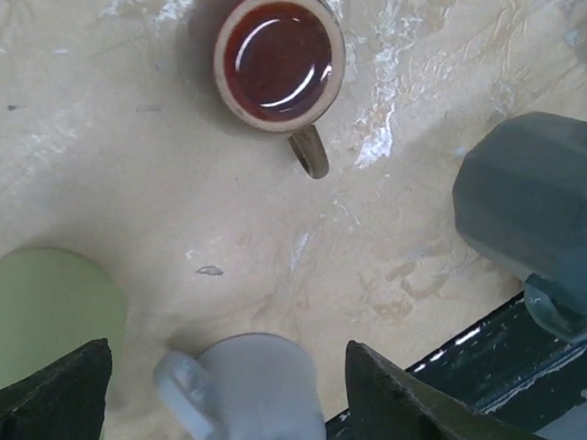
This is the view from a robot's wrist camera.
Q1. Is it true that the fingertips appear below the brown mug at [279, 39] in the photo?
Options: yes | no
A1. yes

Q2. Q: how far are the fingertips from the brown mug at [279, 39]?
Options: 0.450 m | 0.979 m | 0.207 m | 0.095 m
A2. 0.095 m

